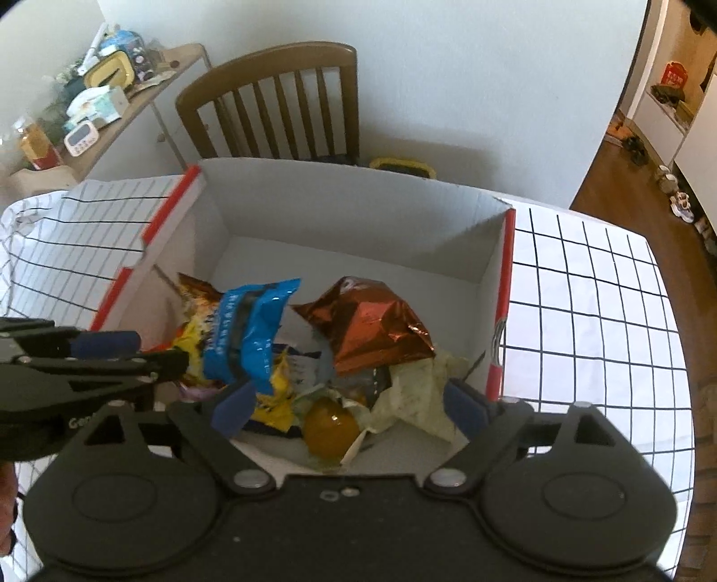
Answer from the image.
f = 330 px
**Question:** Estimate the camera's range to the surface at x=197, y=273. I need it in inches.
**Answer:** 12

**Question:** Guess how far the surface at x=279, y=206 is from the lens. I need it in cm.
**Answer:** 29

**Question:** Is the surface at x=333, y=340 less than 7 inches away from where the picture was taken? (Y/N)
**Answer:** N.

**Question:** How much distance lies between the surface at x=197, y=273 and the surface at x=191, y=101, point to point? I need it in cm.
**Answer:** 56

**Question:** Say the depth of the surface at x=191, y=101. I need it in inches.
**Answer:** 23

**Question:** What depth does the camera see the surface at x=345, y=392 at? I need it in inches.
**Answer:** 9

